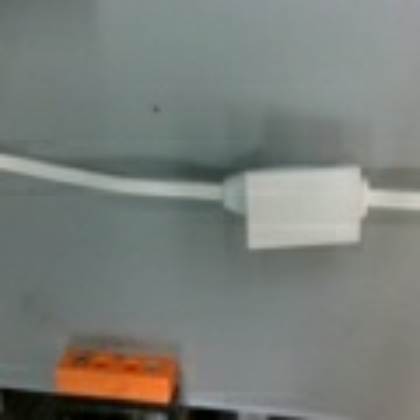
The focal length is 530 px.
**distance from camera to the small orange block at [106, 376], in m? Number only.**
0.259

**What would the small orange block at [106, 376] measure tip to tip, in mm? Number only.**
59

